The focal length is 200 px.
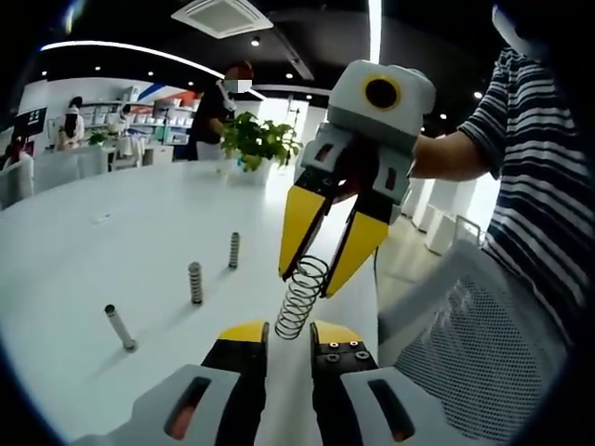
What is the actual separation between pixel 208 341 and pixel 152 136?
179.16 inches

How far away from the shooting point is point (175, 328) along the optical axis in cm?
16.1

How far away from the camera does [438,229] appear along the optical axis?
3.229m

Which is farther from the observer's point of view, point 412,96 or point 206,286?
point 206,286

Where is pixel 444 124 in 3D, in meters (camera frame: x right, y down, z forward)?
(3.701, -2.597, 3.262)

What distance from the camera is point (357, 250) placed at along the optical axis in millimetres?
89

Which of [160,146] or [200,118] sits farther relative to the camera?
[160,146]

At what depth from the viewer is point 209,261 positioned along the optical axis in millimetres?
286

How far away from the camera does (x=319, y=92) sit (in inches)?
163.85

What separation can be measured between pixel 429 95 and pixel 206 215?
1.549 feet

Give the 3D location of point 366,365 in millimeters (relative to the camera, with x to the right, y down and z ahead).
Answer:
(29, 55, 62)

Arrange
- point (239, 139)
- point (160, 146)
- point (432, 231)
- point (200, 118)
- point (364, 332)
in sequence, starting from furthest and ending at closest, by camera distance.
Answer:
point (432, 231), point (160, 146), point (200, 118), point (239, 139), point (364, 332)

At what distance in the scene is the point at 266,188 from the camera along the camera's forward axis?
2.717 feet

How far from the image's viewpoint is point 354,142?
14.0 centimetres

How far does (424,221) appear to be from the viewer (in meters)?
4.139

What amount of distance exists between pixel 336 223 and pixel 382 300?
154.7 centimetres

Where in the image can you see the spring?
(302, 295)

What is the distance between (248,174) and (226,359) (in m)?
0.825
